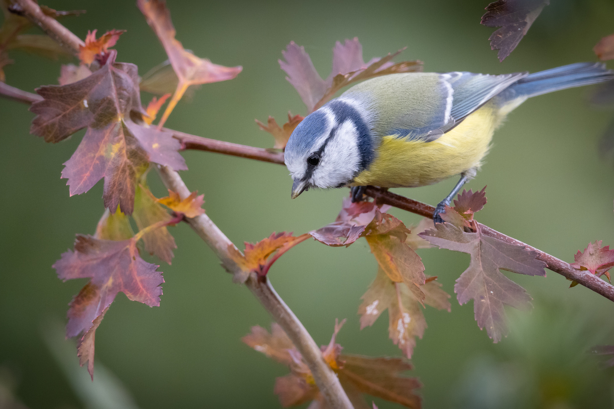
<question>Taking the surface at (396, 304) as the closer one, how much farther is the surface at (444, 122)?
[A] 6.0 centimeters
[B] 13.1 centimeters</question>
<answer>[A]</answer>
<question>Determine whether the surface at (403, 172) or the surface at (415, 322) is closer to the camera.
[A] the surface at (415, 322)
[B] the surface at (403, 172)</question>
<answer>[A]</answer>
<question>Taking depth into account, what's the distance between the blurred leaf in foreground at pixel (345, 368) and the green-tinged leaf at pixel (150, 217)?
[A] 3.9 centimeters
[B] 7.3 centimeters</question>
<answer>[B]</answer>
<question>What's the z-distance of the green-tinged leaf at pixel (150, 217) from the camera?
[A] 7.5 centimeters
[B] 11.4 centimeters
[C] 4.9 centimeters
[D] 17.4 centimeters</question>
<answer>[D]</answer>
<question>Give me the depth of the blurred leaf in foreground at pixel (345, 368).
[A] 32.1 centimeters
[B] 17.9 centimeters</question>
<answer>[B]</answer>
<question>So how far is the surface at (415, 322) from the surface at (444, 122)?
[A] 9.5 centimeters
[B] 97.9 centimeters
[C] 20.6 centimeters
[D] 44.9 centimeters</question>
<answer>[A]</answer>
